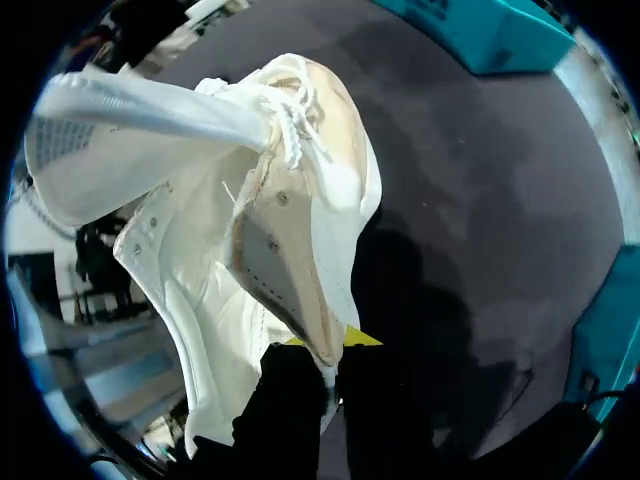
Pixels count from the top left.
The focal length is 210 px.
In this picture, how far from the camera is the spot at pixel (444, 352) (mm)?
183
Give me the range from the camera to the spot at pixel (396, 124). (Unit: mm)
191
How far does the camera sit from the spot at pixel (466, 126) (mm)?
176
Could you check if the spot at pixel (389, 111) is closer to the camera than 500 mm?
Yep.
